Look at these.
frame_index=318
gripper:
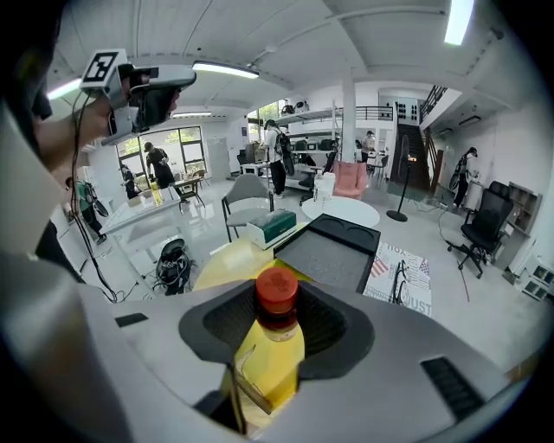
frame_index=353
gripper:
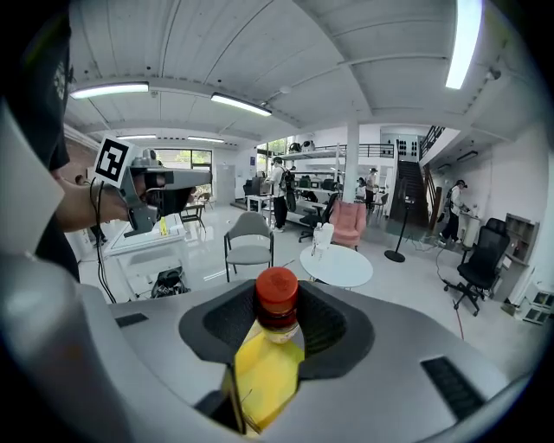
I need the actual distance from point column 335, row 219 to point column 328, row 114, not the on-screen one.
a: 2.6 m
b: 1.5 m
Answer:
a
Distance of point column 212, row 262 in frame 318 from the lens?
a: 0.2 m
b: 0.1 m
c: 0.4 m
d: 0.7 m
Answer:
c
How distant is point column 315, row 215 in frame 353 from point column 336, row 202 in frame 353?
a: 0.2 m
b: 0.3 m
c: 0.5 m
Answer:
c
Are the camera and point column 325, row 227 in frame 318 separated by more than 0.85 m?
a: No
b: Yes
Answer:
a
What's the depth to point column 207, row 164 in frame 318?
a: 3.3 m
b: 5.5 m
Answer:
b
